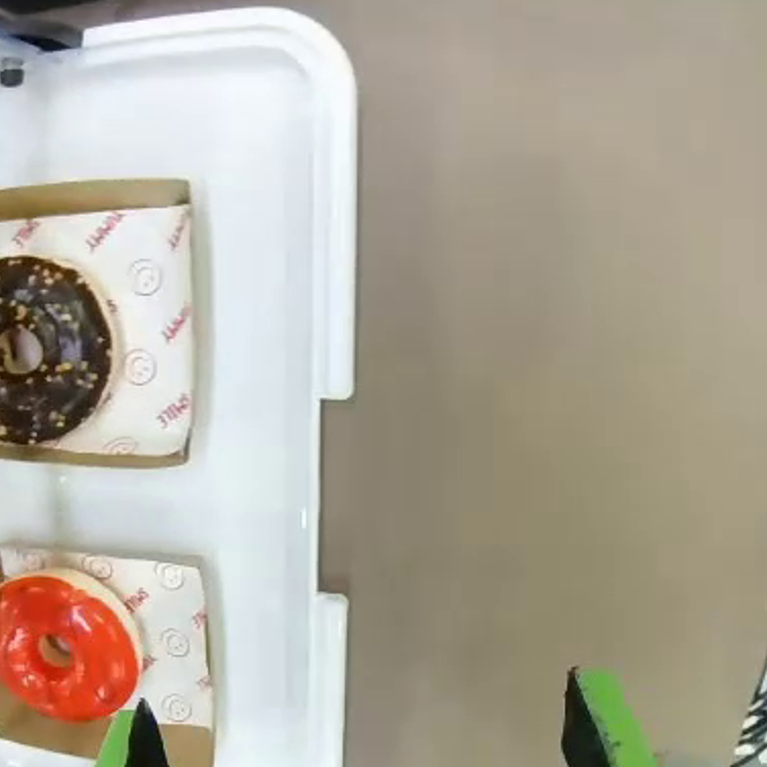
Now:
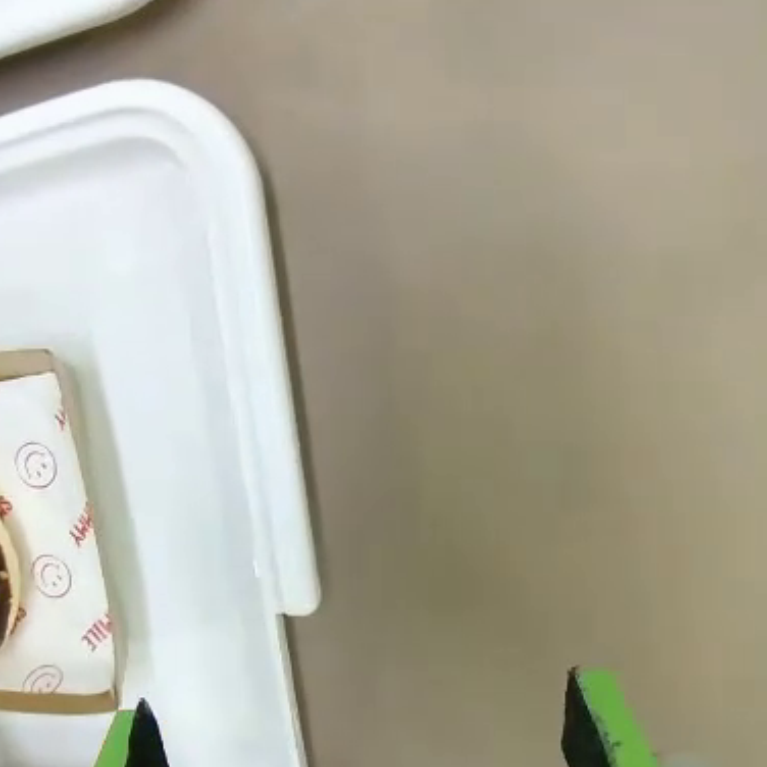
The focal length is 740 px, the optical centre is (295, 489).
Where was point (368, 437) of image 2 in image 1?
[402, 285]
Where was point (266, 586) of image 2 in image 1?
[315, 384]
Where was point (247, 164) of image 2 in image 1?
[351, 79]
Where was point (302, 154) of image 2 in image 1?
[384, 82]
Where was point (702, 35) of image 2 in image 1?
[678, 44]
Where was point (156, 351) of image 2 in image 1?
[258, 201]
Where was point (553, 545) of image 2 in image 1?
[527, 385]
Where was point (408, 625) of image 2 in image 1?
[413, 432]
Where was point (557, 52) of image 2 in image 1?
[572, 41]
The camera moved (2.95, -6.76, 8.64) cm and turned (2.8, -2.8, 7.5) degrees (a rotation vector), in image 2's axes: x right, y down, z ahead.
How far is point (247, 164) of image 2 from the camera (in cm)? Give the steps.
Match in image 1: (351, 79)
Lens distortion: too large to triangulate
Depth ≈ 20.7 cm
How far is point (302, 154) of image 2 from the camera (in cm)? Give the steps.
Match in image 1: (384, 82)
Lens distortion: too large to triangulate
Depth ≈ 22.6 cm
